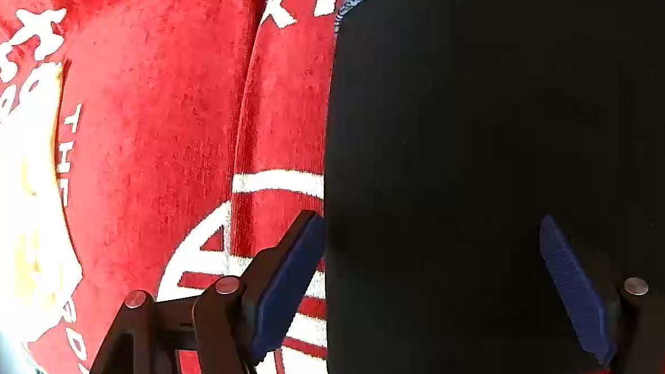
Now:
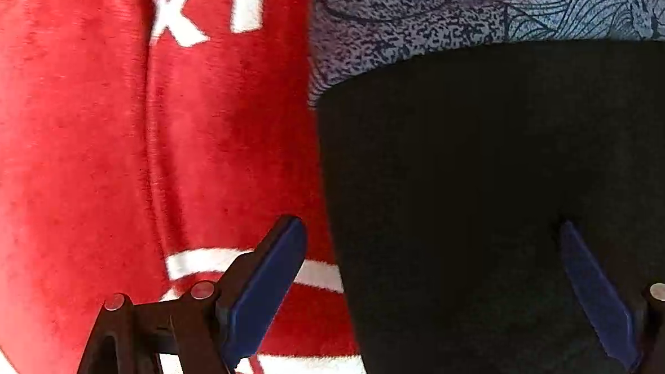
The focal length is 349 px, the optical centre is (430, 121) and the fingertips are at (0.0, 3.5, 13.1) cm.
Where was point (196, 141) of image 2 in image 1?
[278, 92]
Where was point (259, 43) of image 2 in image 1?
[333, 23]
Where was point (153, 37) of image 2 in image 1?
[260, 23]
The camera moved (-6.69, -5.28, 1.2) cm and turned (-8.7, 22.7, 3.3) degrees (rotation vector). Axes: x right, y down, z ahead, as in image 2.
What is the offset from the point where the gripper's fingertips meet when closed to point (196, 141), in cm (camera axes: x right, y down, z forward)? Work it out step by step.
Match in image 1: (278, 92)
Lens distortion: too large to triangulate
Estimated depth ≈ 15.0 cm
Right of the camera ≈ -12.1 cm
Down from the camera ≈ 1.0 cm
From the fingertips = (right, down, depth) − fingertips = (-12.1, 1.0, 15.0) − (0.0, 3.5, 13.1) = (-12.1, -2.5, 1.9) cm
Is that point where the fingertips would close? no
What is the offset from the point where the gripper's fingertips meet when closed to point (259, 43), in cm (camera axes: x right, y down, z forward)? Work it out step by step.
Match in image 1: (333, 23)
Lens distortion: significant, but it mostly cancels in the depth
With the camera's turn undone = (333, 23) rotated by (8.7, -22.7, -3.3) degrees = (131, -58)
Disparity in x = 131 − 259 = -128 px
Pixels from centre = 131 − 430 = -299 px
Depth = (focal length × move right − pixels from centre × move ahead) / disparity = (349 × (-6.69) − (-299) × 1.2) / (-128) = (-2334.81 − (-358.8)) / (-128) = -1976.01 / (-128) = 15.4 cm
Right of the camera ≈ -8.4 cm
Down from the camera ≈ -3.9 cm
From the fingertips = (right, down, depth) − fingertips = (-8.4, -3.9, 15.4) − (0.0, 3.5, 13.1) = (-8.4, -7.4, 2.3) cm
Is that point where the fingertips would close? no
